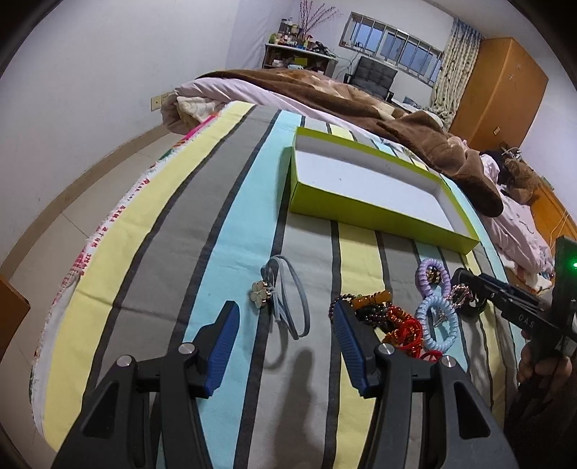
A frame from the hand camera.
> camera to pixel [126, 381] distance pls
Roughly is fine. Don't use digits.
Five centimetres
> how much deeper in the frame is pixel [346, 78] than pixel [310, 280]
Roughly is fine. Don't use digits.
One hundred fifty-seven centimetres
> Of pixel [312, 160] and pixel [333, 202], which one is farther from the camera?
Pixel [312, 160]
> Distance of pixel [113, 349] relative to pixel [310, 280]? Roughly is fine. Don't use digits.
Fifteen centimetres
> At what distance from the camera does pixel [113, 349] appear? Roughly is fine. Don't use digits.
Ten centimetres
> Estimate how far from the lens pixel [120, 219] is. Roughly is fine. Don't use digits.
Fifteen centimetres
